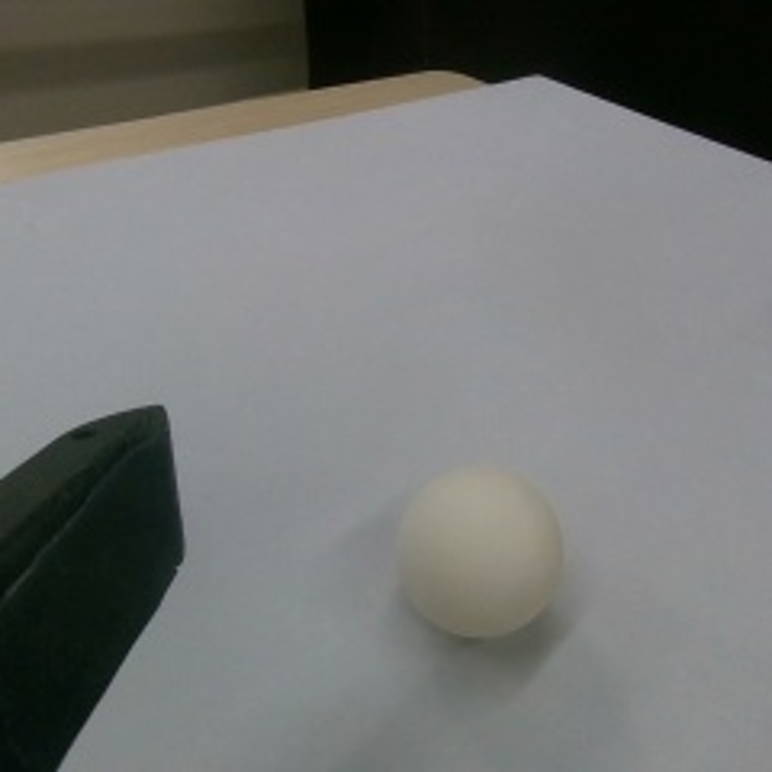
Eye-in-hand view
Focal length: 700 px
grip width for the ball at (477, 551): 1.5 inches
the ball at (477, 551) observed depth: 6.0 inches
